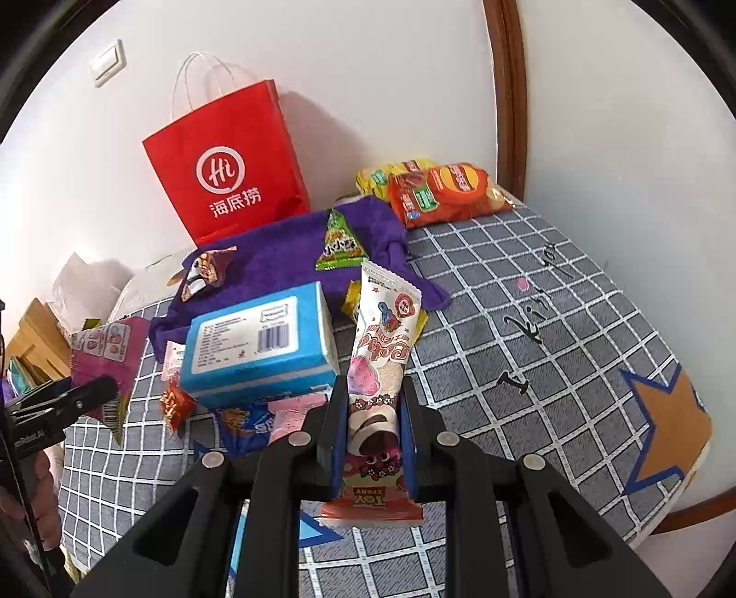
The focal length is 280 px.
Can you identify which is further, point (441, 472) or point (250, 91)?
point (250, 91)

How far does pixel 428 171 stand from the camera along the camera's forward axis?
406 mm

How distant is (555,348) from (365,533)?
242mm

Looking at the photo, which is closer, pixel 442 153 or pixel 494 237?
pixel 494 237

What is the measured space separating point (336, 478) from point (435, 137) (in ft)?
2.080

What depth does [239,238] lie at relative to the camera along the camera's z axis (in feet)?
1.419

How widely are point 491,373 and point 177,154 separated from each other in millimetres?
524

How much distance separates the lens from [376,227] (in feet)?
1.272

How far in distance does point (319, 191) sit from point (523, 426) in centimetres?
55.0

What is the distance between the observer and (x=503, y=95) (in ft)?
1.438

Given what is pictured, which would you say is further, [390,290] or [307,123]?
[307,123]

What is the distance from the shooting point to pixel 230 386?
9.10 inches

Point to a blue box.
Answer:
[262,340]

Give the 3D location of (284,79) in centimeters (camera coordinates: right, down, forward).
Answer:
(-16.4, -42.7, 36.8)

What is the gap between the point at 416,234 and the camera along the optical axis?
0.399 m

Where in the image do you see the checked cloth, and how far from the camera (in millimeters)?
[552,322], 263 millimeters

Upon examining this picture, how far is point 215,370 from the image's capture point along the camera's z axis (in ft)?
0.726

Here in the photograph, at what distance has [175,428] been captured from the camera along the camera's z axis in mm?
231

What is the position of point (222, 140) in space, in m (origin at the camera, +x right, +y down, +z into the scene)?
(-0.230, -0.262, 0.326)
